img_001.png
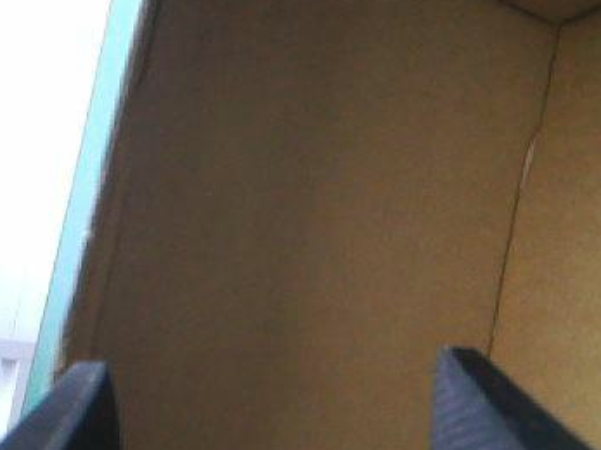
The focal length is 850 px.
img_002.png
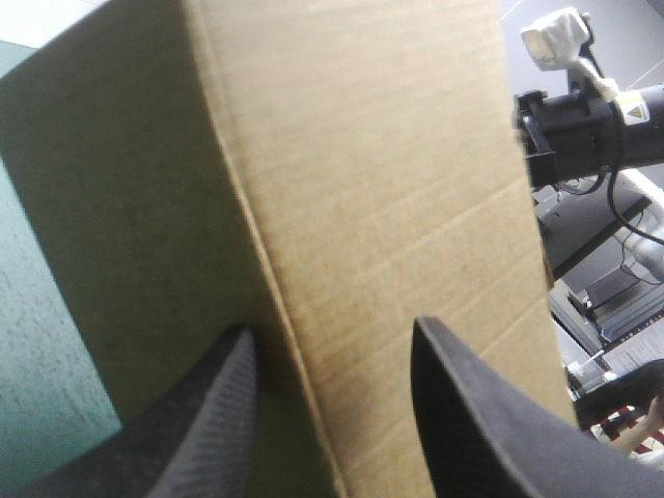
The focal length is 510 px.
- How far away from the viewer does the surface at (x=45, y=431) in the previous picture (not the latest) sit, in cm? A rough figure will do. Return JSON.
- {"result_cm": 10}
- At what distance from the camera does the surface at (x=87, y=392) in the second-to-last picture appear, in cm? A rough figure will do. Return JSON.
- {"result_cm": 10}
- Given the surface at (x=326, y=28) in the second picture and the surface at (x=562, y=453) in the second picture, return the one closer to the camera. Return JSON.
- {"result": "surface at (x=562, y=453) in the second picture"}
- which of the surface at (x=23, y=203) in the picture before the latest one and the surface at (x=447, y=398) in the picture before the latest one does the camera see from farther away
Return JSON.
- {"result": "surface at (x=23, y=203) in the picture before the latest one"}
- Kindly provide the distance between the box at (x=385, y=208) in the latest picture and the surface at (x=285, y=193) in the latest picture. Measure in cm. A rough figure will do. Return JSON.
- {"result_cm": 4}
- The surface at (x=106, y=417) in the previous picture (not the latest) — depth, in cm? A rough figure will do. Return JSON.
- {"result_cm": 11}
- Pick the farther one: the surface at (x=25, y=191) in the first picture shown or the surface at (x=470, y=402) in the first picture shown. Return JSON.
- {"result": "surface at (x=25, y=191) in the first picture shown"}
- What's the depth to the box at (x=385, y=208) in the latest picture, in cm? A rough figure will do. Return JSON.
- {"result_cm": 14}
